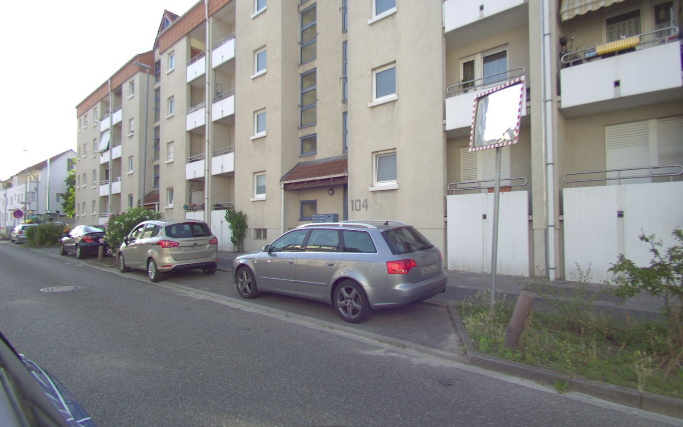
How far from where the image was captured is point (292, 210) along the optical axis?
602 inches

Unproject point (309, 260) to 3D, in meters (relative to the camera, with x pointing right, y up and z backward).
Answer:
(-0.43, -0.76, -5.77)

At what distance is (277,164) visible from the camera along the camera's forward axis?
49.2 ft

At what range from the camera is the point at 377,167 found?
39.0 ft

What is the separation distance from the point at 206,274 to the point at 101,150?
89.6 ft

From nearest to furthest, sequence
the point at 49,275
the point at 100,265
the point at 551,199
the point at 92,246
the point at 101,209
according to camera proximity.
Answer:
the point at 551,199 → the point at 49,275 → the point at 100,265 → the point at 92,246 → the point at 101,209

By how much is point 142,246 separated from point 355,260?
6.84 m

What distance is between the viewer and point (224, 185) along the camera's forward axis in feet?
63.3

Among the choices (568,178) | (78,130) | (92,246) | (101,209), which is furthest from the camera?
(78,130)

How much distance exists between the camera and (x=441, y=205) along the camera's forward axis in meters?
10.1

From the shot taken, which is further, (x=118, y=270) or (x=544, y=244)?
(x=118, y=270)

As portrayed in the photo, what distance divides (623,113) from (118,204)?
32.6 m

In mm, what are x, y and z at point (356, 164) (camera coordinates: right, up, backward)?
(699, 1602, -12153)

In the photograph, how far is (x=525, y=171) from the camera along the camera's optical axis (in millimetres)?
9833

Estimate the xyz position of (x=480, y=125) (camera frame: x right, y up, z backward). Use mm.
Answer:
(2415, 1417, -5933)

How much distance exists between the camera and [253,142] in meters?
16.1

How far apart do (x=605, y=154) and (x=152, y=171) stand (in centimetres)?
2659

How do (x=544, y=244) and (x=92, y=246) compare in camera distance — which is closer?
(x=544, y=244)

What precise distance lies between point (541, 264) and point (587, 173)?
222cm

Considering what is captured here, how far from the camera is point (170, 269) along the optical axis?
345 inches

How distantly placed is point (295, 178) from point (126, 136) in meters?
19.6

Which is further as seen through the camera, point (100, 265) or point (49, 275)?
point (100, 265)

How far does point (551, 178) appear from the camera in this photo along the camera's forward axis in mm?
8257
